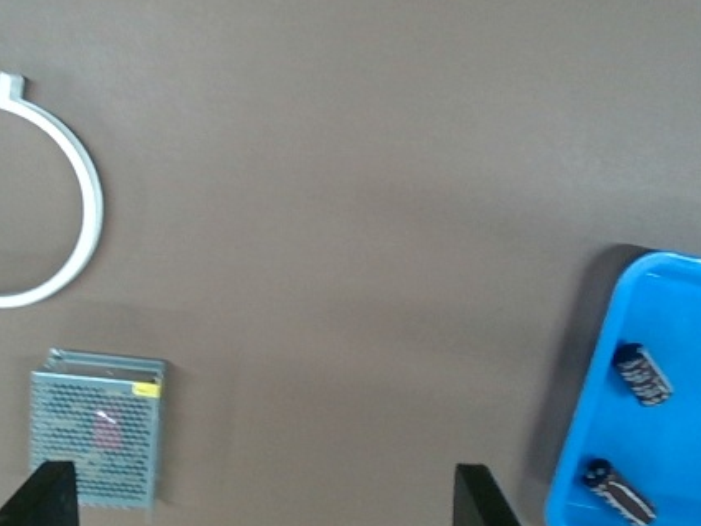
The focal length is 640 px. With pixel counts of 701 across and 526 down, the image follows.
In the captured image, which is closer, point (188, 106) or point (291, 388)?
point (188, 106)

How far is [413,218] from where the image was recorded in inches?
20.56

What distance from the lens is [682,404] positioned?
0.577m

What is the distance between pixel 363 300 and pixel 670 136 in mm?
280

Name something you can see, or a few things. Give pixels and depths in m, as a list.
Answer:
- capacitors [642, 373]: 0.534 m

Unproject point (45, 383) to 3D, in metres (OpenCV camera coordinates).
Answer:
(-0.238, 0.094, 0.482)

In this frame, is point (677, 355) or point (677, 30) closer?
point (677, 30)

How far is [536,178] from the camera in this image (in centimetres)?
52.6

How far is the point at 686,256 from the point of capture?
518mm

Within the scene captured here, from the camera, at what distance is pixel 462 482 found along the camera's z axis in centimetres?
14.1

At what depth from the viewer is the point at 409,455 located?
564 millimetres

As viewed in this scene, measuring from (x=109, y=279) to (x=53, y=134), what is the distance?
12.2cm

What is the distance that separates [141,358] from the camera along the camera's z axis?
523 millimetres

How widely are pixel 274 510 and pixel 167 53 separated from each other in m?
0.395

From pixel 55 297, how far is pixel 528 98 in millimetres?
413

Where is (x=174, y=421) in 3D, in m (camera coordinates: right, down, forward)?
(-0.151, 0.135, 0.537)

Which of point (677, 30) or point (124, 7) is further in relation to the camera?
point (677, 30)

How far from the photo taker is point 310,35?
1.596ft
